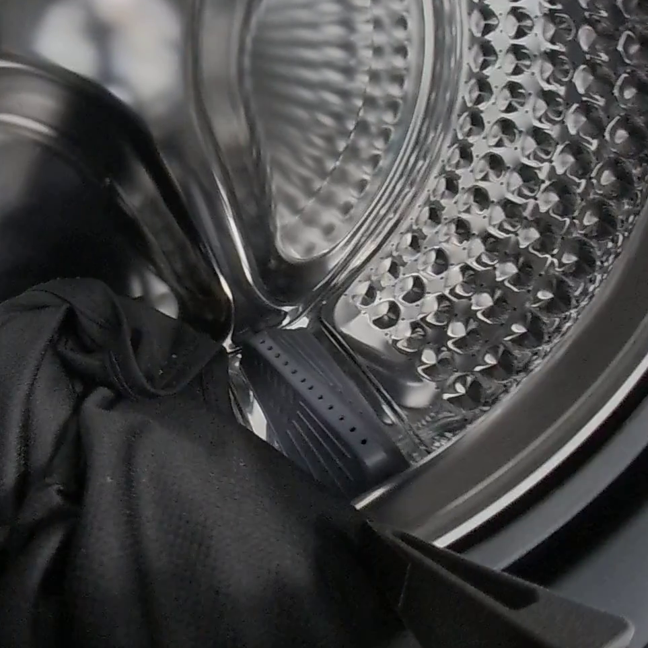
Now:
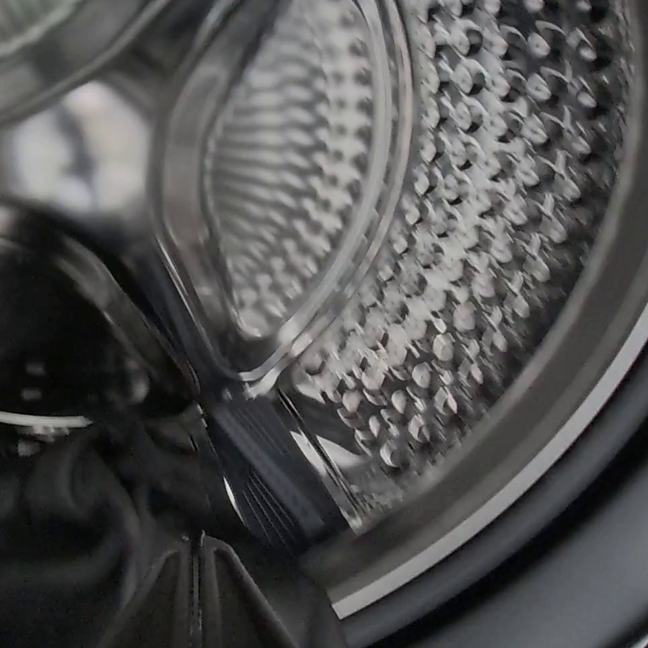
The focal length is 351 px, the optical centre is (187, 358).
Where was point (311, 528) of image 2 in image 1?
[373, 466]
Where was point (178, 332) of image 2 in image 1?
[214, 248]
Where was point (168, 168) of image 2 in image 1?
[205, 45]
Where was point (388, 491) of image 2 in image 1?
[455, 422]
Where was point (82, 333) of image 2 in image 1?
[108, 249]
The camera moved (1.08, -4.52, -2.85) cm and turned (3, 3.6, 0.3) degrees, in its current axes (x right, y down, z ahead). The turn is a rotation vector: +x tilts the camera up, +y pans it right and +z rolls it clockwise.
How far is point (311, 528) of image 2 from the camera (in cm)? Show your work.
Match in image 1: (373, 466)
Lens distortion: too large to triangulate
Depth by eye ≈ 19.9 cm
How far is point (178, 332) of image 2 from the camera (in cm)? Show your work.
Match in image 1: (214, 248)
Lens distortion: small
Without the rotation = (214, 248) rotated by (-3, -3.6, -0.3) degrees = (191, 268)
Disparity in y = 268 − 332 = -64 px
Pixels from centre = 268 − 358 = -90 px
Depth = (focal length × move down − pixels from centre × move ahead) ÷ disparity = (351 × (-4.52) − (-90) × (-2.85)) ÷ (-64) = (-1586.52 − 256.5) ÷ (-64) = -1843.02 ÷ (-64) = 28.8 cm
